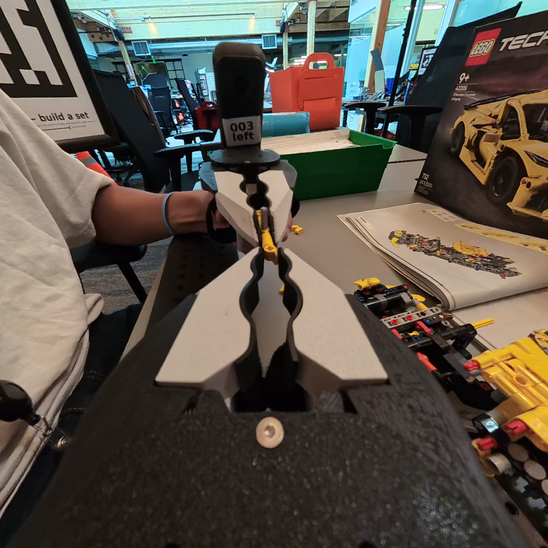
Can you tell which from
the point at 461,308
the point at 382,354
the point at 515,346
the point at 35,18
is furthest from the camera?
the point at 35,18

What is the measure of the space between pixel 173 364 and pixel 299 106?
57.26 inches

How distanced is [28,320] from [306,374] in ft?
0.933

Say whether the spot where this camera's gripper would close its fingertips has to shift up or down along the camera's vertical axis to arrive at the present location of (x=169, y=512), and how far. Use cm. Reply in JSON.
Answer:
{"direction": "down", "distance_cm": 5.6}

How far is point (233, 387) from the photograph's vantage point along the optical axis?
71 millimetres

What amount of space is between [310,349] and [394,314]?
209mm

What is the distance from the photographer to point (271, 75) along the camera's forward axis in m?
1.352

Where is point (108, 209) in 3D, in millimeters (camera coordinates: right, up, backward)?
(-279, 109, -386)

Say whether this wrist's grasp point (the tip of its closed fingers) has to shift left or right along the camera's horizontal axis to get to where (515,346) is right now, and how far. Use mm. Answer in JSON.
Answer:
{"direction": "right", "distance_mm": 156}

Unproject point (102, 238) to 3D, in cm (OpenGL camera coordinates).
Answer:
(-31.4, 6.4, -42.0)

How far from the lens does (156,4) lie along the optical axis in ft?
14.670

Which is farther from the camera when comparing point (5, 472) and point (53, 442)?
point (53, 442)

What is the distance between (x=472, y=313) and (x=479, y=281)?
43mm

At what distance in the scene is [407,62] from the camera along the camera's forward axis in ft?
15.421

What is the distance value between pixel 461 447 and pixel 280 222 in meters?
0.145

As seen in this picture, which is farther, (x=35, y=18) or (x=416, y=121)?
(x=416, y=121)

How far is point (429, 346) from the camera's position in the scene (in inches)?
7.27

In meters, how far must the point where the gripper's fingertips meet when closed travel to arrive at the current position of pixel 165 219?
0.278

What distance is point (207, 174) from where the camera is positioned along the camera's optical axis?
0.208 m

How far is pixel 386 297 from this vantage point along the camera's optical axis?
9.48 inches

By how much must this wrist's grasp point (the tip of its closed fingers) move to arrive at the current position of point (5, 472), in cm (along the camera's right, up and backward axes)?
(-20.2, -16.5, -2.1)

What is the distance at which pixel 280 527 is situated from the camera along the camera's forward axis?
0.038 metres

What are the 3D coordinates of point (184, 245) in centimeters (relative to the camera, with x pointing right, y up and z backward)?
(-13.4, 4.4, -34.6)

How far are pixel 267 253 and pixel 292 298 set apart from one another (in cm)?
4.6

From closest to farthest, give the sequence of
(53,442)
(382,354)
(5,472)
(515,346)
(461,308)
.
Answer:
(382,354)
(515,346)
(5,472)
(53,442)
(461,308)

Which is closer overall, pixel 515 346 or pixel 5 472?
pixel 515 346

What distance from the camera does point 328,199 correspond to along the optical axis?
0.526m
